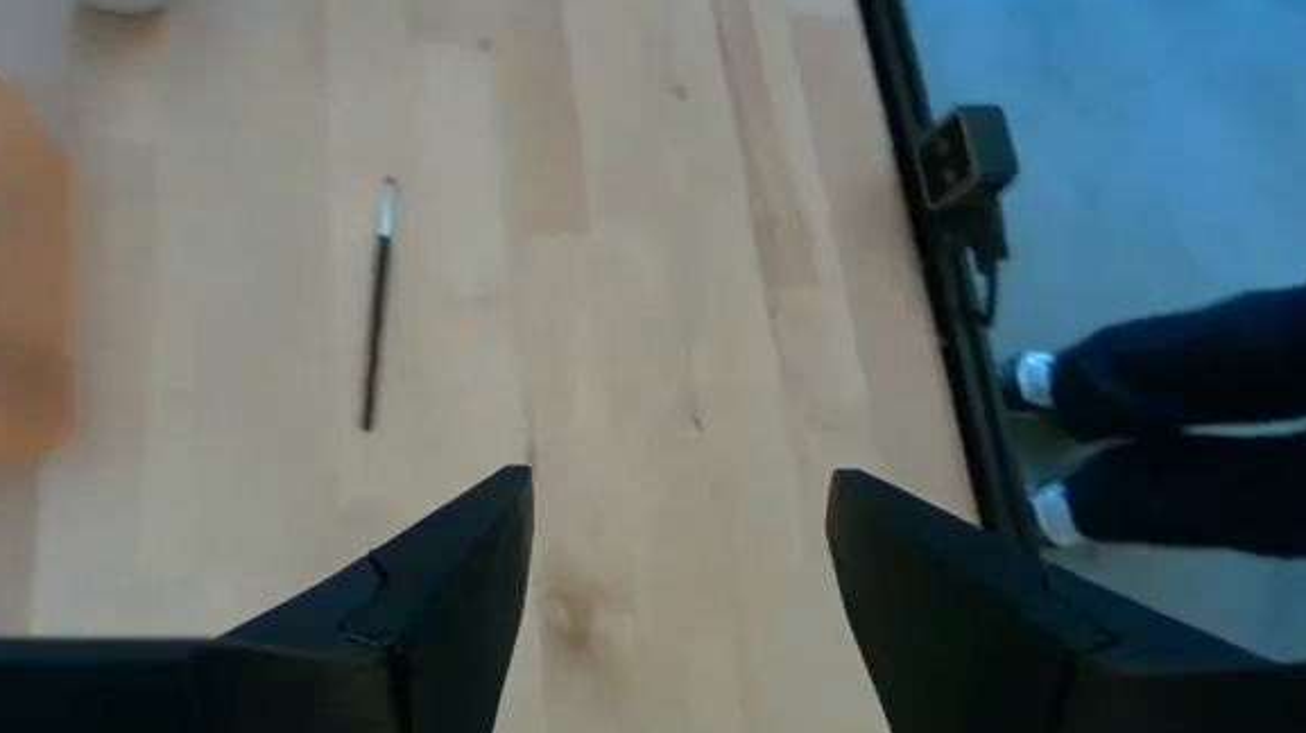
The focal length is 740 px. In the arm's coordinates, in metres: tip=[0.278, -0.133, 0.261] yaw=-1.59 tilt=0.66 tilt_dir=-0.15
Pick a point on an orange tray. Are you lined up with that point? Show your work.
Orange tray: at (23, 272)
Going straight down, the gripper lands at: (581, 572)
Error right in the picture ≈ -0.264 m
Error up in the picture ≈ 0.132 m
Picture right, in the arm's axes = (cos(yaw), sin(yaw)) = (cos(-1.59), sin(-1.59)) = (-0.019, -1.000)
Picture up, in the arm's axes = (-sin(yaw), cos(yaw)) = (1.000, -0.019)
Move = error right × picture right + error up × picture up = -0.264 × (-0.019, -1.000) + 0.132 × (1.000, -0.019) = (0.137, 0.261) m
New position = tip + move = (0.278, -0.133) + (0.137, 0.261) = (0.415, 0.128) m
Distance to move = √(0.137² + 0.261²) = 0.295 m
Lined up (within 0.02 m)? 0.295 ≥ 0.02, so no
